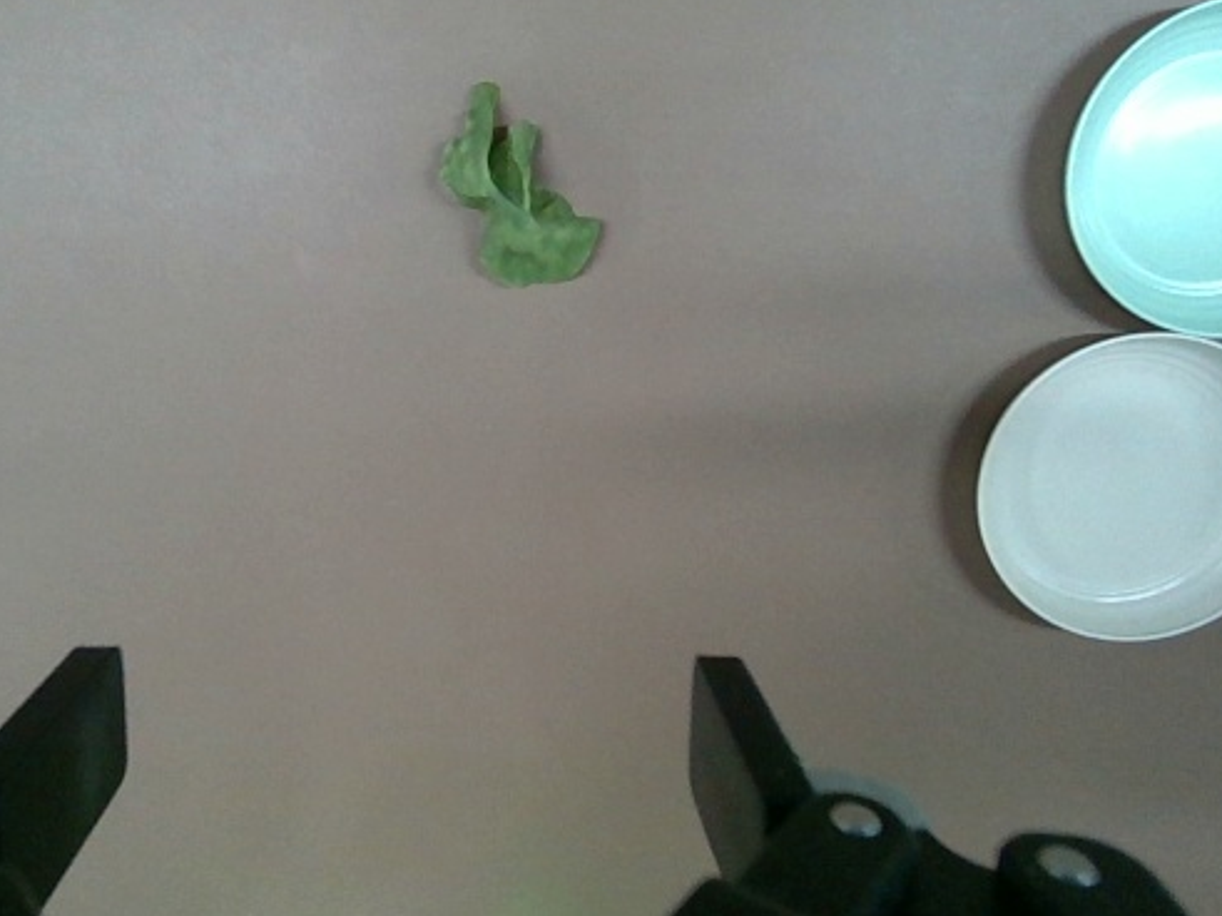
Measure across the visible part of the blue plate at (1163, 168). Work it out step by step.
True size ≈ 17.4 cm
Opposite edges: (1162, 26), (1162, 324)
Apparent size = 324 - 26 = 298 px
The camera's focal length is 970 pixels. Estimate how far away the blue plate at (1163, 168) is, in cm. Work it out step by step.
Depth = focal length · true size / apparent size = 970 · 17.4 / 298 = 56.6 cm
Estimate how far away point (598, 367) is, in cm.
61.7
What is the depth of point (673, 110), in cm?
59.0
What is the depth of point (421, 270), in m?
0.612
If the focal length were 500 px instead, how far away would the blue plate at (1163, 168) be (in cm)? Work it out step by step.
Depth = focal length · true size / apparent size = 500 · 17.4 / 298 = 29.2 cm
